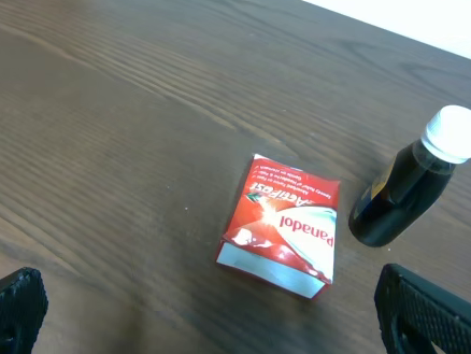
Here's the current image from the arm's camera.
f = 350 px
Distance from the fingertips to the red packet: 13.7 centimetres.
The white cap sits 18.4 centimetres from the gripper's fingertips.
